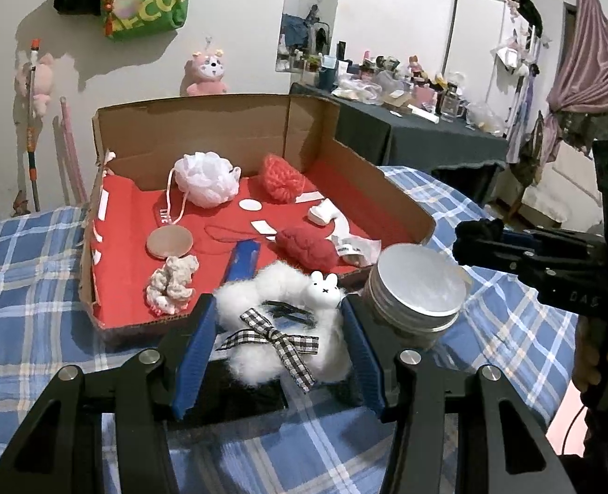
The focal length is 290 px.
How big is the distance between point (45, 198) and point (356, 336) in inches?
58.07

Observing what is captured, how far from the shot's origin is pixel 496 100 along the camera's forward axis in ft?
4.749

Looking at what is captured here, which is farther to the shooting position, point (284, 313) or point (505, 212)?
point (505, 212)

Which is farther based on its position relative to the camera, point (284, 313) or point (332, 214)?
point (332, 214)

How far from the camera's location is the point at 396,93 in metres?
1.079

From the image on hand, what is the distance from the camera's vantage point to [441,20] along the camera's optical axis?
4.478 feet

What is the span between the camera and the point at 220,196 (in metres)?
0.345

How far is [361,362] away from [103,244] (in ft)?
0.884

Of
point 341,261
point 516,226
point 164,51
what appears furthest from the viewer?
point 516,226

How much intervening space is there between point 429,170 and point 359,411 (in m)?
1.089

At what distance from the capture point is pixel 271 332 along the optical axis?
0.344 feet

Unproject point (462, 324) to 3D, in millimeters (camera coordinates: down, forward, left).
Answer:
(89, 283, -181)

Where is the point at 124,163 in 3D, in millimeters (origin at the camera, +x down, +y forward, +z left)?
(-114, 332, 247)

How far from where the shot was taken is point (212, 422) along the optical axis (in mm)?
124

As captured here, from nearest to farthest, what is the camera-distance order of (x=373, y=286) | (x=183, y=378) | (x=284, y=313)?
(x=183, y=378) < (x=284, y=313) < (x=373, y=286)

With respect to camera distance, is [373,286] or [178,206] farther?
[178,206]

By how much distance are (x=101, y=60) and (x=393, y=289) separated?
1.257 metres

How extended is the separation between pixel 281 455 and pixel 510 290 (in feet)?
1.199

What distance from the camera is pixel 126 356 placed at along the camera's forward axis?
0.635 feet

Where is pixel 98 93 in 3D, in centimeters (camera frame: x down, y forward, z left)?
(-60.9, 81.4, 81.5)

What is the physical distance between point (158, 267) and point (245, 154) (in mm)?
231

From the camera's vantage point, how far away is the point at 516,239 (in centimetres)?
18.1

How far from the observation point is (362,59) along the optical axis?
52.61 inches
